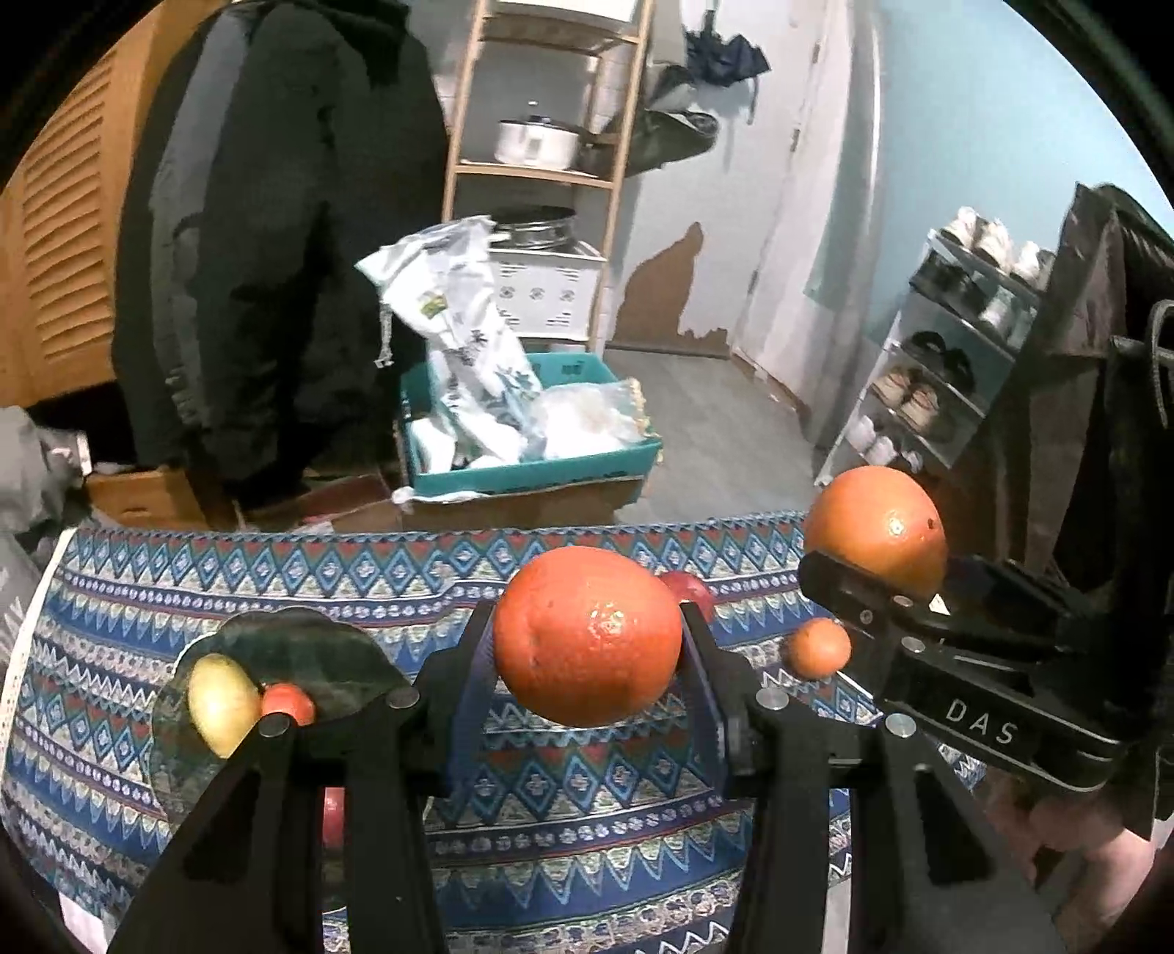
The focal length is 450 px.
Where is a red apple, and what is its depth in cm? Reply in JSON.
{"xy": [687, 588], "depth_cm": 37.3}
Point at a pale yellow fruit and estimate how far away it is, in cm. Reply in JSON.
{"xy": [221, 693], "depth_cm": 21.9}
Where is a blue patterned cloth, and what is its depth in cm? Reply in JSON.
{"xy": [577, 839], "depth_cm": 24.1}
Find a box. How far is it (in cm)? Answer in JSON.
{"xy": [544, 289], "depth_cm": 72.2}
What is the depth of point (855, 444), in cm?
113.5
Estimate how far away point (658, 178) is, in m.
1.303
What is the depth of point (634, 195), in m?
0.939
